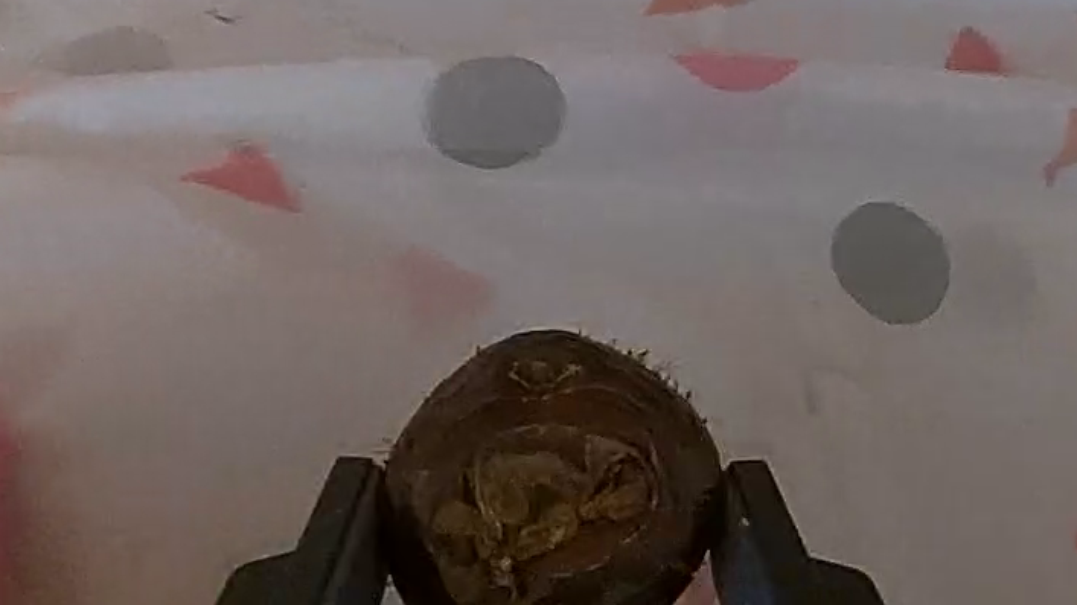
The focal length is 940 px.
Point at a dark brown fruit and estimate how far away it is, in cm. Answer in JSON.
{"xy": [550, 520], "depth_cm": 10.7}
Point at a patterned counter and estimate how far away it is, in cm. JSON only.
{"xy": [859, 119], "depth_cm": 21.5}
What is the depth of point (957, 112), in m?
0.218
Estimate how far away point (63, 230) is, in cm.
17.3
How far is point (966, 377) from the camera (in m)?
0.198
